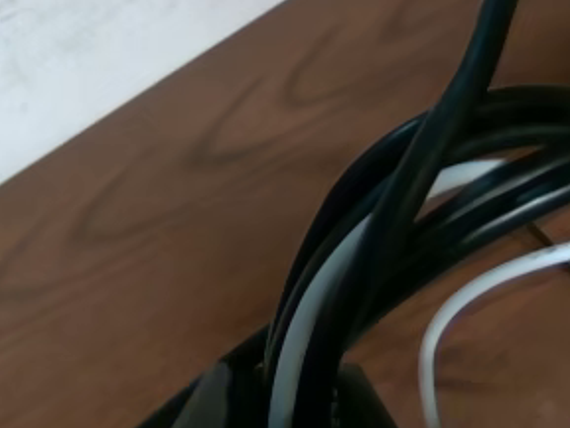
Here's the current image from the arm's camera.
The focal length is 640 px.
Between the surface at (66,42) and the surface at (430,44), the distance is 29.7 cm.
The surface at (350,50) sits 54.0 cm from the camera.
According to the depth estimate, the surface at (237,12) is 57.4 cm from the camera.
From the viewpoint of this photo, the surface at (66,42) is 50.9 cm away.
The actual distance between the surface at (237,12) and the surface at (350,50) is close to 11.3 cm.
